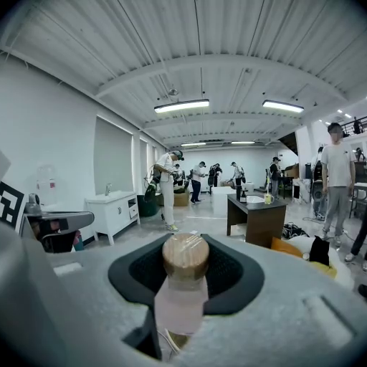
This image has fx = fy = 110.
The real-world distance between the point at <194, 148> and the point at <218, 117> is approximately 2.37 metres.
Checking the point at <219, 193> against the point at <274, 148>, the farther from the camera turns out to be the point at <274, 148>.
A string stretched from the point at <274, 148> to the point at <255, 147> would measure 1.08 metres.
